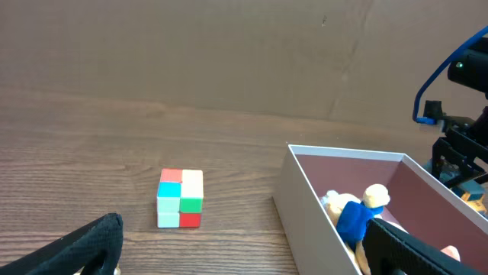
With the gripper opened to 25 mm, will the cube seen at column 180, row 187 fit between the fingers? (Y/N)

N

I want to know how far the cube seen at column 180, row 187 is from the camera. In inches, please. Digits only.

11.1

